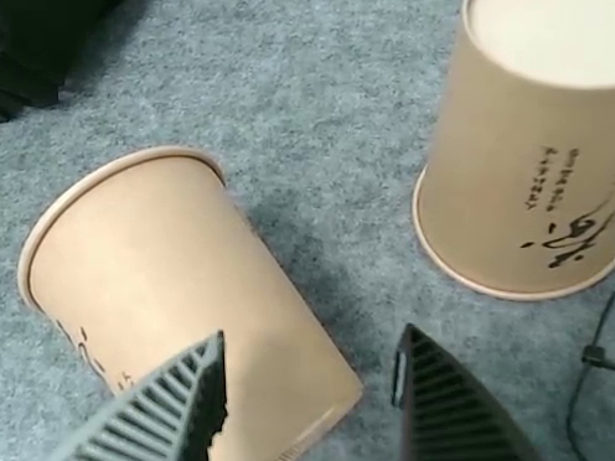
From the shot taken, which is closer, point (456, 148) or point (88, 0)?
point (456, 148)

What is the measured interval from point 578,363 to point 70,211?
0.164 meters

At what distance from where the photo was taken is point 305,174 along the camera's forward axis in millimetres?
239

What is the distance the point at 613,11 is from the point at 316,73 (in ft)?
0.493

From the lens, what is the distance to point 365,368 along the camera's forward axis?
0.635 ft

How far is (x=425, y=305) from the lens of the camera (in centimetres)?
20.1

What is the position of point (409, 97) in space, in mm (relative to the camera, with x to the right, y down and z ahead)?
(45, -58, 250)

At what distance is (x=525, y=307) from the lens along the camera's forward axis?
0.195m

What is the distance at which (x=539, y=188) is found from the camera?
153 millimetres

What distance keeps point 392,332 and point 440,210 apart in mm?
46

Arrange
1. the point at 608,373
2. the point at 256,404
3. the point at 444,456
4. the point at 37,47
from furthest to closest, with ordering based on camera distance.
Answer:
the point at 37,47 > the point at 608,373 > the point at 256,404 > the point at 444,456

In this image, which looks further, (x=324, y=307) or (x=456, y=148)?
(x=324, y=307)

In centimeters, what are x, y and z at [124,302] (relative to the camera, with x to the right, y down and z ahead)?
(-4.9, 1.9, 14.8)

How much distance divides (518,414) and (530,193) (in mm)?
72

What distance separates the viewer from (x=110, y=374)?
0.497ft

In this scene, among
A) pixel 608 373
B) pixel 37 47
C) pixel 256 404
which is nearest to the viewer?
pixel 256 404

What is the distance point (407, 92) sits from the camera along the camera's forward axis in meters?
0.252

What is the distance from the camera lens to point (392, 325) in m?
0.200

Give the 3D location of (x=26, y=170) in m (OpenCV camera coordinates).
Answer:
(-0.136, -0.029, 0.269)

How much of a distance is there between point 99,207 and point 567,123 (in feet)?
0.397

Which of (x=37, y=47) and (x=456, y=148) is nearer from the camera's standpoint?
(x=456, y=148)

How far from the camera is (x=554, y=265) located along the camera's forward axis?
0.181 m

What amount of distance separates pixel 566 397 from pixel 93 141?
228mm
